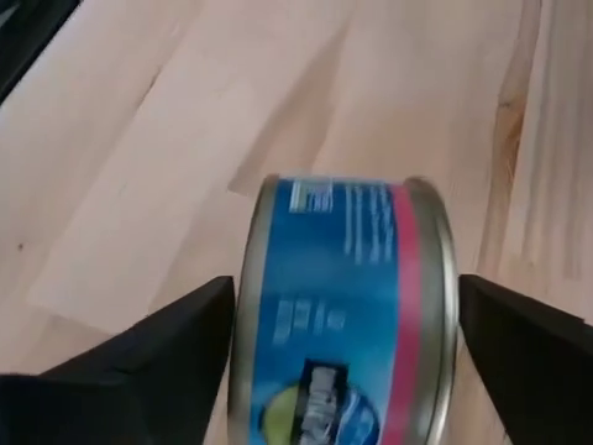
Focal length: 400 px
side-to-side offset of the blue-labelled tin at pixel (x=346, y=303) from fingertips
0.004 m left.
